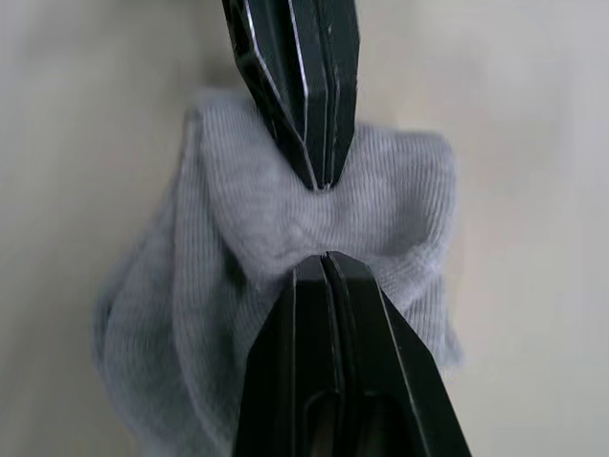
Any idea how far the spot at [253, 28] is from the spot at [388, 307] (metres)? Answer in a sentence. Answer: The direct distance between the spot at [253, 28] and the spot at [388, 307] works out to 0.074 m.
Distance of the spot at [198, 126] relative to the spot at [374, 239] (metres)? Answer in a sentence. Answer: The segment joining the spot at [374, 239] and the spot at [198, 126] has a length of 0.060 m.
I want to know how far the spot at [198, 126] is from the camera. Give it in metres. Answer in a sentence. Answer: The spot at [198, 126] lies at roughly 0.107 m from the camera.
